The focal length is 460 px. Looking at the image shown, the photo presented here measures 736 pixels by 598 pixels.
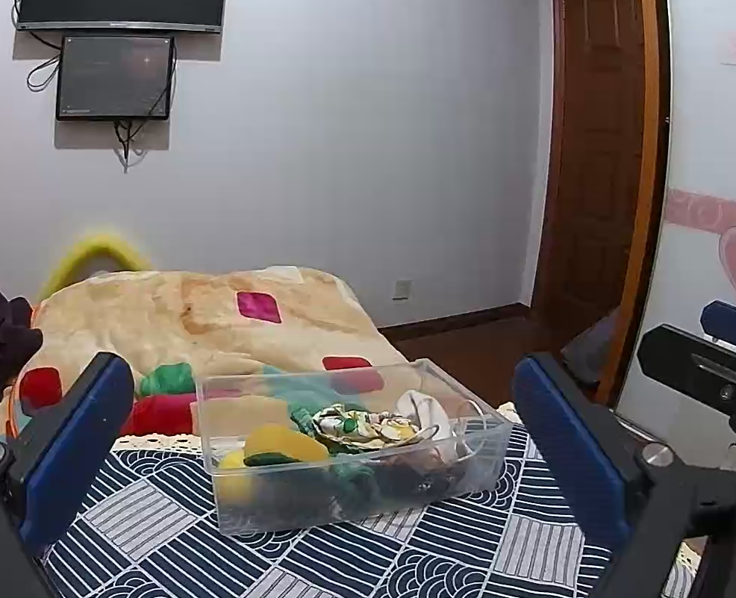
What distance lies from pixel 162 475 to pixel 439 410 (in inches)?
10.06

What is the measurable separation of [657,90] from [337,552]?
1.39 metres

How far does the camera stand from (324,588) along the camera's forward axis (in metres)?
0.28

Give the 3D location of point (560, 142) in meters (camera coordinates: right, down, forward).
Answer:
(1.016, -0.766, 2.130)

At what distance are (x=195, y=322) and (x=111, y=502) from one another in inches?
20.05

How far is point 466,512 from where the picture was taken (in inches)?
14.59

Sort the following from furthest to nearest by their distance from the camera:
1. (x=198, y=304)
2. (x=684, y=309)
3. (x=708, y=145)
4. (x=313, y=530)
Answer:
(x=684, y=309) > (x=708, y=145) > (x=198, y=304) > (x=313, y=530)

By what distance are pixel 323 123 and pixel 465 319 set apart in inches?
49.53

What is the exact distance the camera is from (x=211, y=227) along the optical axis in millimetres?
1578

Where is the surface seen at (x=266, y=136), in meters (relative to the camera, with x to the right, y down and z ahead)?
(-0.364, -0.584, 1.562)

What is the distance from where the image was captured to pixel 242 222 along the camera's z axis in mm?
1629

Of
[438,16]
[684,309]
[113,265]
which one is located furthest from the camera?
[438,16]

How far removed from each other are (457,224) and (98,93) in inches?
64.54

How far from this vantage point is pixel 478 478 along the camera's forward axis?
1.276 ft

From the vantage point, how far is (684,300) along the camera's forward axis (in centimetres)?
114.6

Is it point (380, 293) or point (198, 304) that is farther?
point (380, 293)

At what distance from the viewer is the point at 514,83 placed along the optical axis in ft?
6.76

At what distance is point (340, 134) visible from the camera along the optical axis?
5.577 feet

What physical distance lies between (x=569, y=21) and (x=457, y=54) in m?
0.72

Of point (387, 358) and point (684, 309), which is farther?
point (684, 309)

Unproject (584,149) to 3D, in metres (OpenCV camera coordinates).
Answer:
(1.089, -0.695, 2.013)

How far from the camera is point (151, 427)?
0.54 metres

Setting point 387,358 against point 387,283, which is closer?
point 387,358
